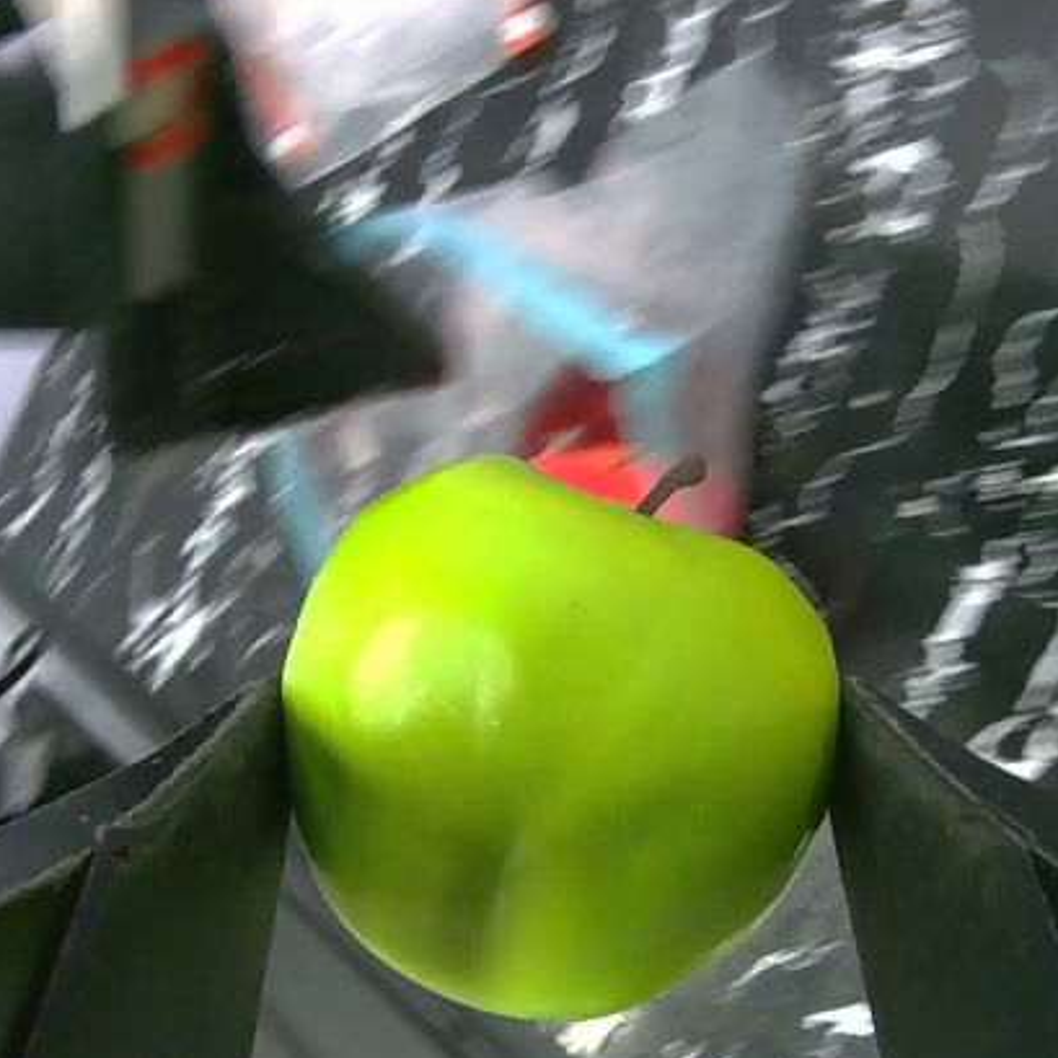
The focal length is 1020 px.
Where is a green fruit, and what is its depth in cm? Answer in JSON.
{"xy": [562, 699], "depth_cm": 11.1}
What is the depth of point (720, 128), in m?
0.46
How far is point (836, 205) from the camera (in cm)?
42.3
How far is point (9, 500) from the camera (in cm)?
69.6
